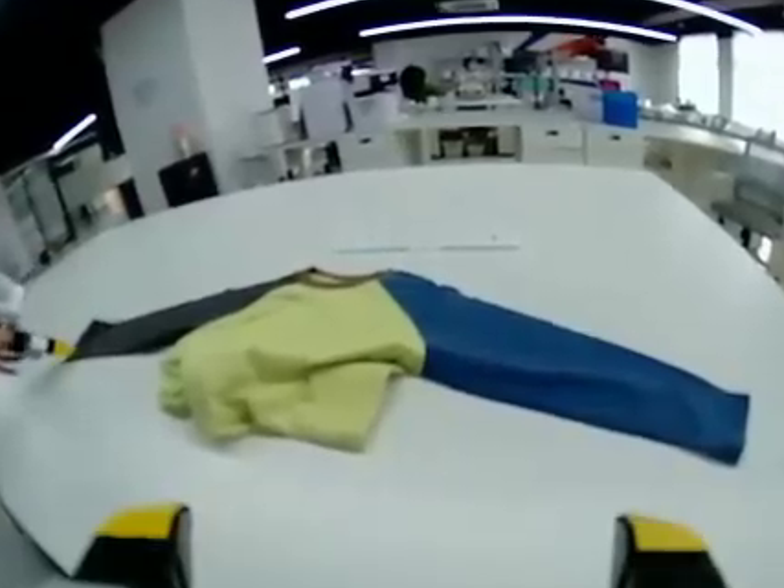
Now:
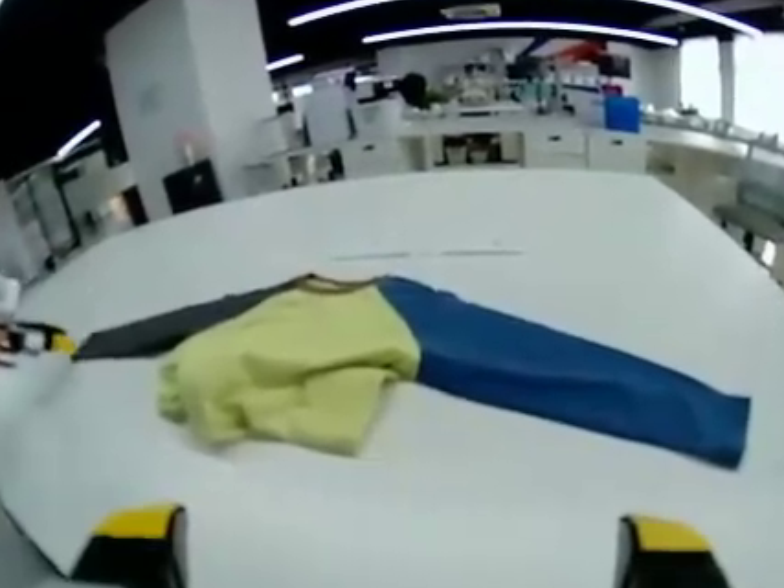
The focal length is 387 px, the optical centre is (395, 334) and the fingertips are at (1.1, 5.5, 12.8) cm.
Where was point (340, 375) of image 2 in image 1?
[345, 370]
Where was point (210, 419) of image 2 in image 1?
[214, 414]
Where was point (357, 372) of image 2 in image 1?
[361, 367]
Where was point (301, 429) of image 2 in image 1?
[306, 425]
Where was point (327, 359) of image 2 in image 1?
[332, 354]
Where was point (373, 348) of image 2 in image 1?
[377, 343]
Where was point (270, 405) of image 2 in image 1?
[275, 400]
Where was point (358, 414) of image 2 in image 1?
[364, 409]
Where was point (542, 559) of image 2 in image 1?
[547, 552]
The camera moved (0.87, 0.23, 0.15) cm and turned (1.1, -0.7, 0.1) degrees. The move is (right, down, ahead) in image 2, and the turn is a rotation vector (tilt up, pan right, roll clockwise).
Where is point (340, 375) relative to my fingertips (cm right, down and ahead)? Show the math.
In image 1: (345, 370)
Lens distortion: small
Without the rotation = (345, 370) rotated by (-1.1, 0.7, -0.1) degrees = (350, 378)
Parallax in x = 350 - 340 = 10 px
Pixels from centre = 350 - 395 = -45 px
Depth = (focal length * move right - pixels from centre * move ahead) / parallax = (387 * 0.87 - (-45) * 0.15) / 10 = (336.69 - (-6.75)) / 10 = 343.44 / 10 = 34.3 cm
Right of the camera = (x - centre x) * depth / focal length = (340 - 395) * 34.3 / 387 = -4.9 cm
Down from the camera = (y - centre y) * depth / focal length = (375 - 334) * 34.3 / 387 = 3.6 cm
From the fingertips = (right, down, depth) - fingertips = (-4.9, 3.6, 34.3) - (1.1, 5.5, 12.8) = (-6.0, -1.9, 21.5) cm
Would closing now pinch that exact spot? no
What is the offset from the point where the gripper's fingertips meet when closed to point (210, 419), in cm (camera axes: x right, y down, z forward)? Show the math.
In image 1: (214, 414)
Lens distortion: too large to triangulate
Estimated depth ≈ 30.7 cm
Right of the camera ≈ -16.3 cm
Down from the camera ≈ 7.5 cm
From the fingertips = (right, down, depth) - fingertips = (-16.3, 7.5, 30.7) - (1.1, 5.5, 12.8) = (-17.4, 2.0, 17.9) cm
Would closing now pinch that exact spot? no
